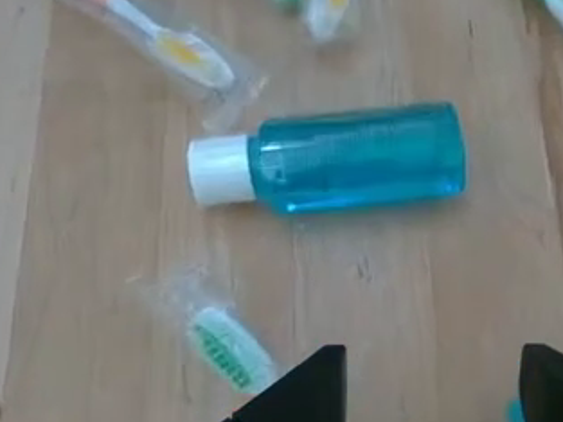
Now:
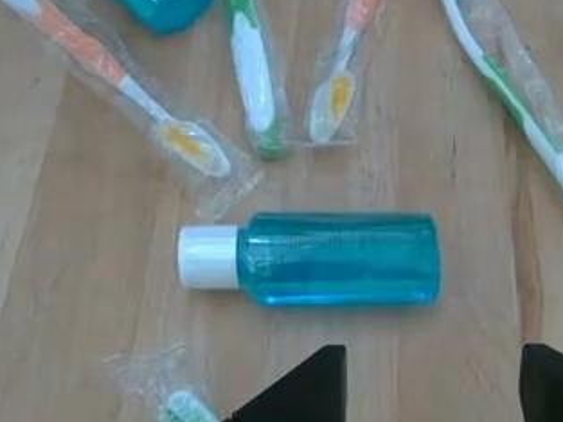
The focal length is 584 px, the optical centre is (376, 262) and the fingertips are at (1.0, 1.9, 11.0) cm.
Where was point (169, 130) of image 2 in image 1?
[165, 43]
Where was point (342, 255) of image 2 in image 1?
[360, 156]
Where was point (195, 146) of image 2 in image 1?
[193, 56]
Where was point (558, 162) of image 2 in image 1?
out of view
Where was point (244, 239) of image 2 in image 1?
[256, 148]
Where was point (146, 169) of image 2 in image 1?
[148, 86]
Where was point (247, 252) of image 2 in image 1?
[260, 161]
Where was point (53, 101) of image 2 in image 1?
[42, 29]
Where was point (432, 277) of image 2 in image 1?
[457, 169]
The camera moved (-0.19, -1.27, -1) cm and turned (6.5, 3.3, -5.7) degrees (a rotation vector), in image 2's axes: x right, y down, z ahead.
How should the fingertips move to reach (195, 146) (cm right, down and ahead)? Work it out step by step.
Same point in image 1: (193, 56)
Lens distortion: small
Without the rotation = (193, 56) rotated by (-6.5, -3.3, 5.7) degrees = (180, 106)
Disparity in y = 106 - 146 = -40 px
Pixels from centre = 106 - 262 = -156 px
Depth = (focal length * move down - pixels from centre * move ahead) / disparity = (584 * (-1.27) - (-156) * (-1)) / (-40) = (-741.68 - 156) / (-40) = -897.68 / (-40) = 22.4 cm
Right of the camera = (x - centre x) * depth / focal length = (195 - 376) * 22.4 / 584 = -6.9 cm
Down from the camera = (y - centre y) * depth / focal length = (146 - 262) * 22.4 / 584 = -4.4 cm
From the fingertips = (right, down, depth) - fingertips = (-6.9, -4.4, 22.4) - (1.0, 1.9, 11.0) = (-7.9, -6.3, 11.4) cm
Is that point where the fingertips would close? no
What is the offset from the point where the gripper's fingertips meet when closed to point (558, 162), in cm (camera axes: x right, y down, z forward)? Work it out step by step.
Same point in image 1: out of view, so can't triangulate
Depth ~ 24.0 cm
Right of the camera = (x - centre x) * depth / focal length = (558 - 376) * 24.0 / 584 = 7.5 cm
Down from the camera = (y - centre y) * depth / focal length = (162 - 262) * 24.0 / 584 = -4.1 cm
From the fingertips = (right, down, depth) - fingertips = (7.5, -4.1, 24.0) - (1.0, 1.9, 11.0) = (6.5, -6.0, 13.0) cm
Is that point where the fingertips would close? no
